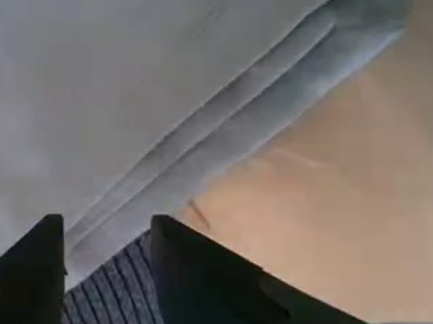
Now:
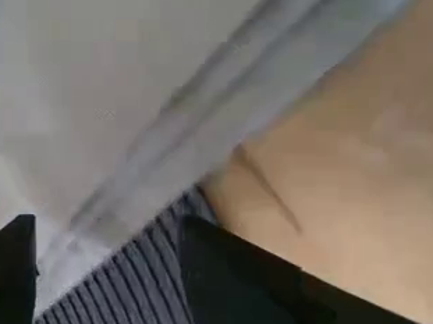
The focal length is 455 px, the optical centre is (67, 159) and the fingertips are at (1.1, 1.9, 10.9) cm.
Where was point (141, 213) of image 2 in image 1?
[113, 243]
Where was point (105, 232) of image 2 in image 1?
[80, 260]
